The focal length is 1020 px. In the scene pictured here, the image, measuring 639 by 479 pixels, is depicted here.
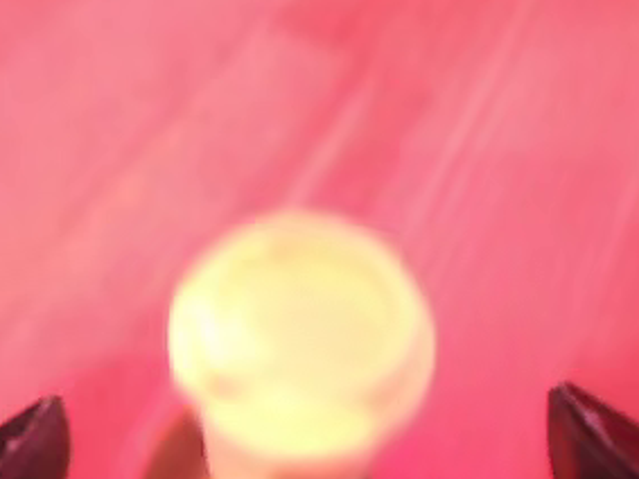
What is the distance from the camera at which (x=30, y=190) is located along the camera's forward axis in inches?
7.84

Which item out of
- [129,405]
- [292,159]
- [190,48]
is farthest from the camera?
[190,48]

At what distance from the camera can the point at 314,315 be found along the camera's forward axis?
137 mm

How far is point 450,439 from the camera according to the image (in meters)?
0.172

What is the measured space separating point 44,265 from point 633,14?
159 mm

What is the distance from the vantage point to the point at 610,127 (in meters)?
0.228

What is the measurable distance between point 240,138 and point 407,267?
4.7cm

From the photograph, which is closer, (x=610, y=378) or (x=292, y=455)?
(x=292, y=455)

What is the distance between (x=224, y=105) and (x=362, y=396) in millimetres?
107

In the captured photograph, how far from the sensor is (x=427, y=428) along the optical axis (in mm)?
173

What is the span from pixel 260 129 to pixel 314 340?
0.298ft

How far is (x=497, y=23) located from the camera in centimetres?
25.0

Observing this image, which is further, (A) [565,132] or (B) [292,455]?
(A) [565,132]

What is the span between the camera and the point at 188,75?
0.226m

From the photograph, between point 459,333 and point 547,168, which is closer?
point 459,333

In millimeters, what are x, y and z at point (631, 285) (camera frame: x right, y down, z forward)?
(59, 9, 198)

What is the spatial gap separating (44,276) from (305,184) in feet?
0.183

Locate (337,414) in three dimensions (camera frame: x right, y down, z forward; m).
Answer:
(0.002, 0.022, 0.130)

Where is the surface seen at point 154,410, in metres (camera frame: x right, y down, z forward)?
(-0.027, 0.028, 0.170)

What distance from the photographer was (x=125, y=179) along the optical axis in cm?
20.3

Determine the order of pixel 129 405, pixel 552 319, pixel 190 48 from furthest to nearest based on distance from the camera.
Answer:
pixel 190 48 > pixel 552 319 > pixel 129 405

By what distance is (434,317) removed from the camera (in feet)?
0.619

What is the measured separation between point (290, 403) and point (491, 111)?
118mm
